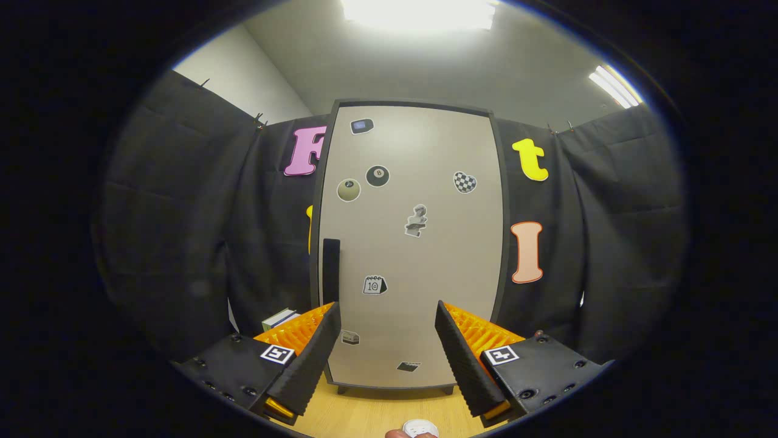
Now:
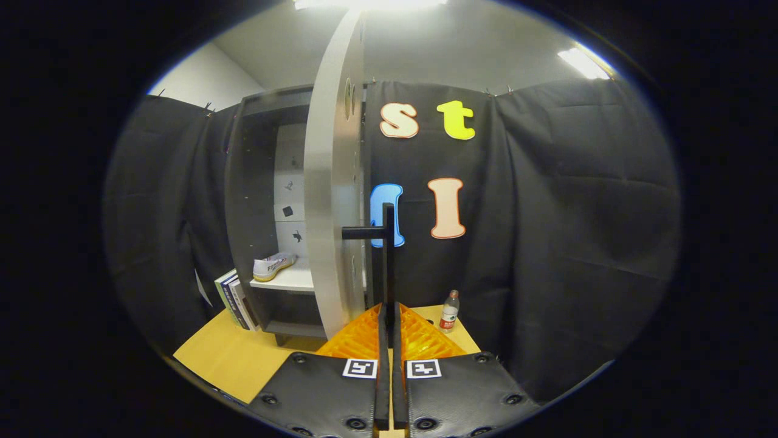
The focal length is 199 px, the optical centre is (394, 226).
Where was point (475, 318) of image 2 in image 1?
hidden
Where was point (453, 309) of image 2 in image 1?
hidden
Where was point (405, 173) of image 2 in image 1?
hidden
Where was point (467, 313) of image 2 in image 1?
hidden
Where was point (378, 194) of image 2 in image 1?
hidden
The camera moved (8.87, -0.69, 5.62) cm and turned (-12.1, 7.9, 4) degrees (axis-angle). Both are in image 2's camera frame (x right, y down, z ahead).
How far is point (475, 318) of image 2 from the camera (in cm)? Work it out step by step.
In image 1: hidden, so can't triangulate
Depth by eye ≈ 90.6 cm
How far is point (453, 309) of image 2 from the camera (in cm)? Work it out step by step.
In image 1: hidden, so can't triangulate
Depth by eye ≈ 64.6 cm
